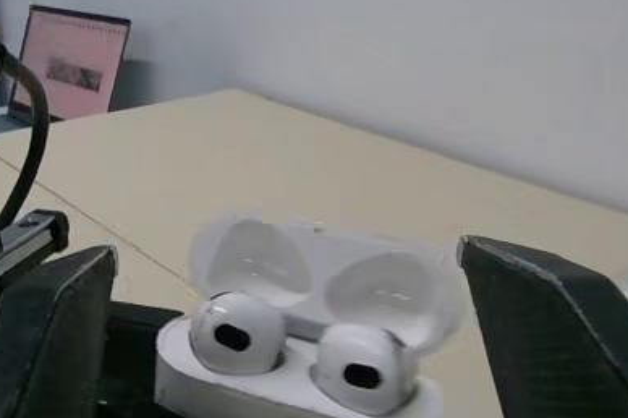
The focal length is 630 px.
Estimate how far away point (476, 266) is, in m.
0.099
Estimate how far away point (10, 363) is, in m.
0.067
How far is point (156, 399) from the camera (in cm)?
12.7
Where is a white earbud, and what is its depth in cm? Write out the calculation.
Pixel: (238, 334)
Endpoints: (190, 332), (285, 332)
Apparent size = 285 - 190 = 95 px
Real size ≈ 1.8 cm
Distance from the camera = focal length · real size / apparent size = 630 · 1.8 / 95 = 11.9 cm
